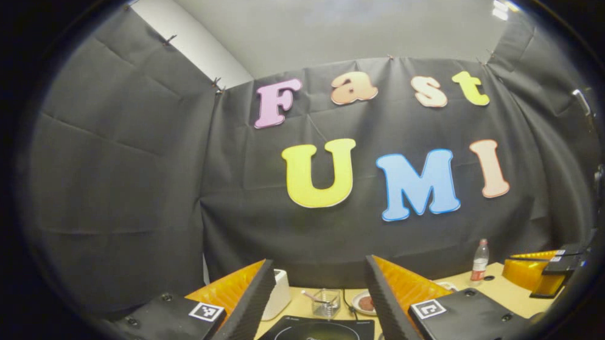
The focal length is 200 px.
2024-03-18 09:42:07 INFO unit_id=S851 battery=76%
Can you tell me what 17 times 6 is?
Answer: It's 102
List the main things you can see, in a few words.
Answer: Colourful letters, black curtain, table, bottle, black cooktop-like panel, gripper fingers
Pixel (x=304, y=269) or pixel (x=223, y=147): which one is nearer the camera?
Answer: pixel (x=304, y=269)
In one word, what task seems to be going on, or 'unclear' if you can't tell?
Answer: Unclear
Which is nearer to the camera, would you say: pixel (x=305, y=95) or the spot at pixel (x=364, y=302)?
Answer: the spot at pixel (x=364, y=302)
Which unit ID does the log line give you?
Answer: S851
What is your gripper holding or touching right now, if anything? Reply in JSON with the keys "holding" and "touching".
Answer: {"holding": null, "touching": null}
